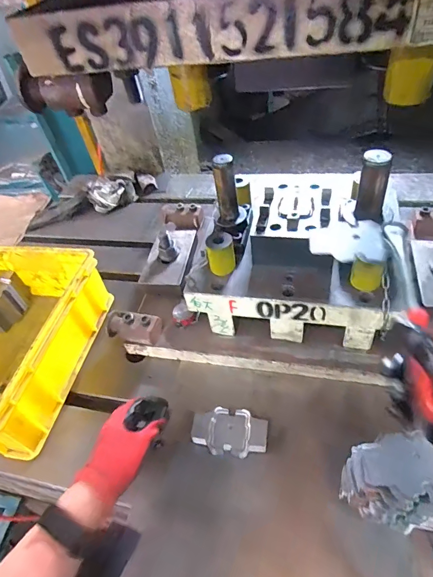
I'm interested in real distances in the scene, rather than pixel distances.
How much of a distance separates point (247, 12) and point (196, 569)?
1.913ft

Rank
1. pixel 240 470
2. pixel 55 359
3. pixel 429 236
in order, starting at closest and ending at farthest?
pixel 240 470 < pixel 55 359 < pixel 429 236

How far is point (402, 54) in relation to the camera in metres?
0.33

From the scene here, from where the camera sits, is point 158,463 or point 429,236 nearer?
point 158,463

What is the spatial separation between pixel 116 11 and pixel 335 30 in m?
0.19

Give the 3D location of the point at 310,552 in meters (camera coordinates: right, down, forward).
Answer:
(0.112, 0.314, 0.440)

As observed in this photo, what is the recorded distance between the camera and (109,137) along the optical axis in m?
1.10

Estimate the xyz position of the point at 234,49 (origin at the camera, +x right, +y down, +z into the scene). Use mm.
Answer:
(16, -207, 321)

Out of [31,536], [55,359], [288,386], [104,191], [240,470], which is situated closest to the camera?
[31,536]

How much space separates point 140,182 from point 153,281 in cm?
49.5

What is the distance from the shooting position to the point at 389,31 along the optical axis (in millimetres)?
289

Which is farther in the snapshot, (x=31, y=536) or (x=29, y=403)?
(x=29, y=403)

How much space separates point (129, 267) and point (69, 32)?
0.48 m

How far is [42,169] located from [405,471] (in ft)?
6.89

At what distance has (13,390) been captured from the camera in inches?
20.35

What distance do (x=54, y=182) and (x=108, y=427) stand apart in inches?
72.31

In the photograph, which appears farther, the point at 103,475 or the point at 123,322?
the point at 123,322

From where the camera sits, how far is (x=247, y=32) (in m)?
0.31

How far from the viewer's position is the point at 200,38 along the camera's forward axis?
12.60 inches

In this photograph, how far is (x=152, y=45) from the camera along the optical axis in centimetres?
33.5

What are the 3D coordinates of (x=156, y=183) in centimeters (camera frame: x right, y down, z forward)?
(-17.5, -30.7, 108.8)

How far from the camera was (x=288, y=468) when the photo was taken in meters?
0.50

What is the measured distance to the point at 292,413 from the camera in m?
0.54
